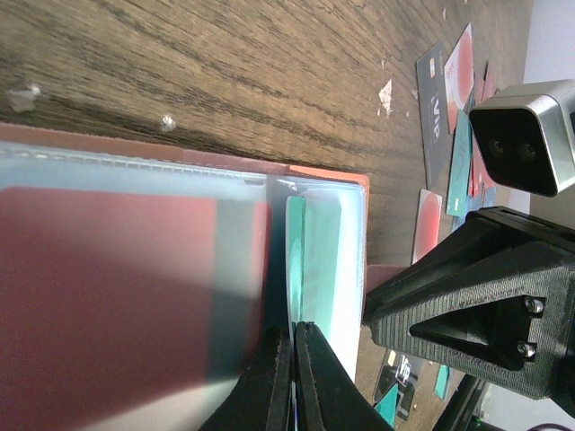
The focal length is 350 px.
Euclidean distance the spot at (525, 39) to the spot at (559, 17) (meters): 0.136
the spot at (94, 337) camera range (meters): 0.064
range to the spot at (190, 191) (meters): 0.077
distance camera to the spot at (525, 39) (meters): 0.616
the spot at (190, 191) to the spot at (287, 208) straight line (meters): 0.031
